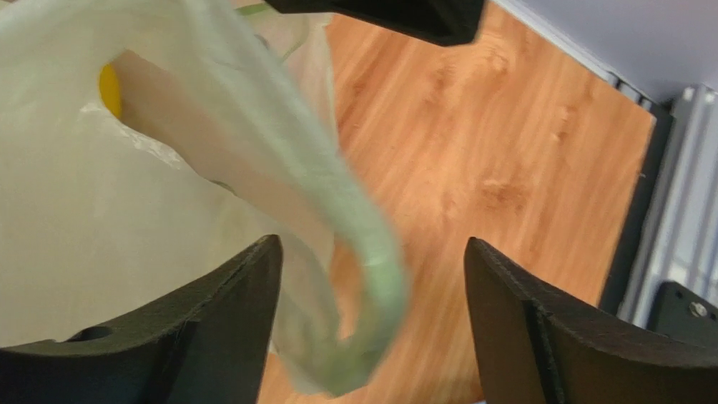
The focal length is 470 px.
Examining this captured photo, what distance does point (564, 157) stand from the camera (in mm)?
392

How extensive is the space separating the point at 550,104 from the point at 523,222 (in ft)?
0.37

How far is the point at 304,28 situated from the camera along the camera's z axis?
0.26m

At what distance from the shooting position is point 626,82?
1.493 feet

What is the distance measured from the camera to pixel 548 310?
3.52 inches

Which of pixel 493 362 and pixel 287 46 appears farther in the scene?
pixel 287 46

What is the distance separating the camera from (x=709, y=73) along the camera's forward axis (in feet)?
1.46

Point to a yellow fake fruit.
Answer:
(109,89)

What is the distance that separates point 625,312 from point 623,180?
0.12m

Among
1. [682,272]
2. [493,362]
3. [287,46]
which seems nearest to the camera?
[493,362]

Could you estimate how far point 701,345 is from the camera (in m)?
0.38

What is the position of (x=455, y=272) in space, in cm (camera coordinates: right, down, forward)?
(7.2, 5.2, 34.6)

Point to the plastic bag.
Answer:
(40, 199)

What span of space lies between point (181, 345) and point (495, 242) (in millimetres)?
315

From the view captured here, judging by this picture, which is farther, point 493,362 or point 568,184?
point 568,184

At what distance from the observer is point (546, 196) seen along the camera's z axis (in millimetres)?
380

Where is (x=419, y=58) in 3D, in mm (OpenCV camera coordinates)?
(49, -116, 371)

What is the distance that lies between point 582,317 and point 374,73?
29.8cm

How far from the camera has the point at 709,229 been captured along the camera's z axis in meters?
0.42
